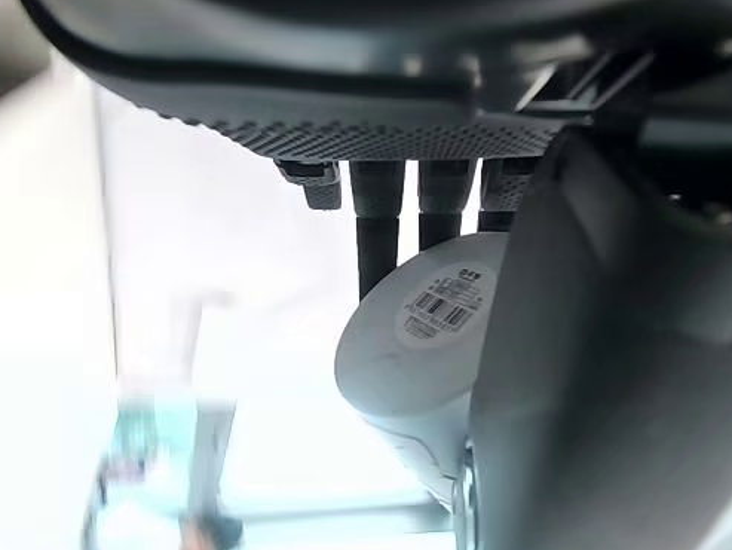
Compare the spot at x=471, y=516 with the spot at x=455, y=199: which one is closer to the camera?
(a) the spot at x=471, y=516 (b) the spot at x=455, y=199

(a) the spot at x=471, y=516

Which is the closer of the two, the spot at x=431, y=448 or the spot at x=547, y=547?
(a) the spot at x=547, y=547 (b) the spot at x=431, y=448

(a) the spot at x=547, y=547

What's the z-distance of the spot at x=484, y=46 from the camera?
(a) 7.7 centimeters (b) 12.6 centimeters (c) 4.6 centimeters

(c) 4.6 centimeters

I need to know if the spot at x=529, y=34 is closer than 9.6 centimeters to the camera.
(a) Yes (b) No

(a) Yes

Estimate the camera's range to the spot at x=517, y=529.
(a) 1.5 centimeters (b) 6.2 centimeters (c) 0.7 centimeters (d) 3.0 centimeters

(b) 6.2 centimeters

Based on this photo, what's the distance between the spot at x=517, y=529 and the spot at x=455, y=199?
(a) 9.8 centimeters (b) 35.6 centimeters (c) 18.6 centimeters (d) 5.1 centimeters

(a) 9.8 centimeters

